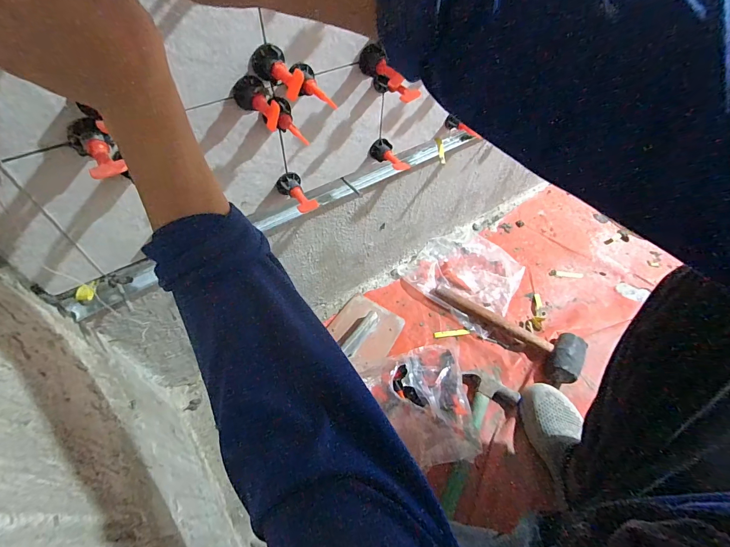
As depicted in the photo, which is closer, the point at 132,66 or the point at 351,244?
the point at 132,66

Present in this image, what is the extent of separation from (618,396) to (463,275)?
1.442 feet

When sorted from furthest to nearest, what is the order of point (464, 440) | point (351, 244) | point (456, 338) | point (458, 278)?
point (458, 278) > point (456, 338) > point (351, 244) > point (464, 440)

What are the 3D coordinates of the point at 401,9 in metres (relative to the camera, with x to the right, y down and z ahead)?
(0.019, -0.135, 0.181)

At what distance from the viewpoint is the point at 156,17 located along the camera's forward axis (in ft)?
0.89

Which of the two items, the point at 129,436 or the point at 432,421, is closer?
the point at 129,436

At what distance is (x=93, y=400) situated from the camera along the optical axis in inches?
13.73

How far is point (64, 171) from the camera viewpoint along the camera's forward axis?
0.31 m

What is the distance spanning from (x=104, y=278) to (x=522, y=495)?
28.57 inches

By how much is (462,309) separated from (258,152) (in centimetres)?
58.0

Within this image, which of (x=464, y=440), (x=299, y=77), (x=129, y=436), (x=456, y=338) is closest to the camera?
(x=299, y=77)

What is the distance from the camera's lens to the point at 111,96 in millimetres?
211

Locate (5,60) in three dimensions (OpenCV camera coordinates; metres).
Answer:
(-0.202, -0.120, 0.199)

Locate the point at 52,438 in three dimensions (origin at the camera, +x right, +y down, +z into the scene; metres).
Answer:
(-0.226, 0.119, 0.256)

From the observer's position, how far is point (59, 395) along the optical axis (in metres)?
0.30

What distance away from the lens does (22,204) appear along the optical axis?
30.2 centimetres

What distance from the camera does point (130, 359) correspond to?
1.724 ft

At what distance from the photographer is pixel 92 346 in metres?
0.42

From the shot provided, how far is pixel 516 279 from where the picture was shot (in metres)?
0.88

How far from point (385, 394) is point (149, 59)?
62.1 cm

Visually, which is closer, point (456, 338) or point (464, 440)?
point (464, 440)

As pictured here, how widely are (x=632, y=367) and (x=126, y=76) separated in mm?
596

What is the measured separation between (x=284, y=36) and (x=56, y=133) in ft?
0.69
